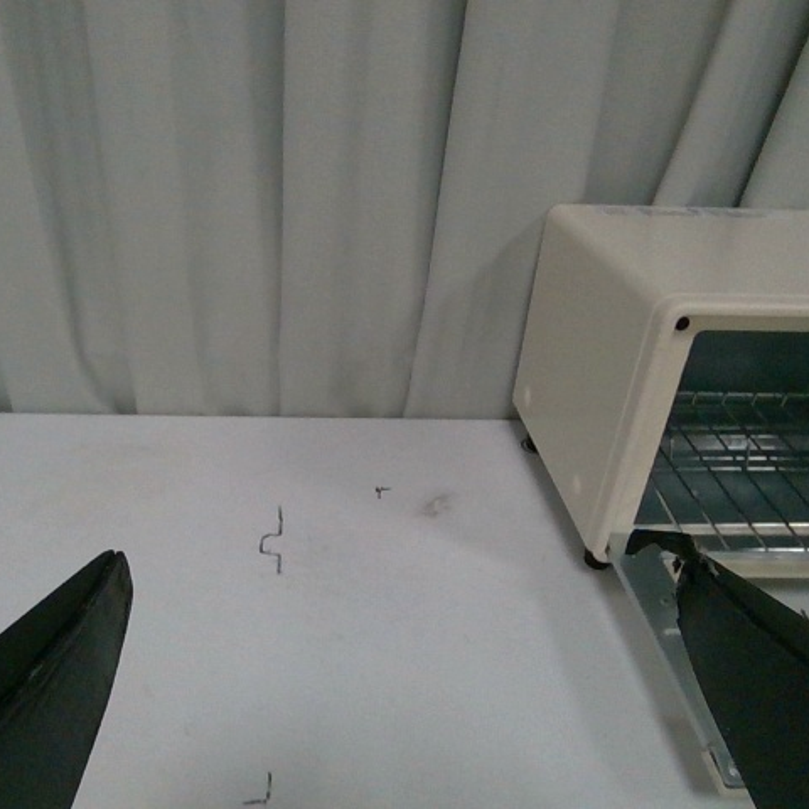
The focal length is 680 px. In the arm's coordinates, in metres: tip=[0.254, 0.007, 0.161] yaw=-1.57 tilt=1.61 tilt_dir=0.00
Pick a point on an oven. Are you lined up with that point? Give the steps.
Oven: at (617, 337)
Spot straight below the gripper: below the picture
Error right in the picture ~ 0.163 m
Error up in the picture ~ 0.284 m
Picture right, in the arm's axes = (cos(yaw), sin(yaw)) = (cos(-1.57), sin(-1.57)) = (0.001, -1.000)
Picture up, in the arm's axes = (-sin(yaw), cos(yaw)) = (1.000, 0.001)
Move = error right * picture right + error up * picture up = 0.163 * (0.001, -1.000) + 0.284 * (1.000, 0.001) = (0.284, -0.163) m
Goal = tip + move = (0.254, 0.007) + (0.284, -0.163) = (0.538, -0.156) m
Length of the move = sqrt(0.284**2 + (-0.163)**2) = 0.327 m
Lined up (within 0.02 m)? 0.327 >= 0.02, so no
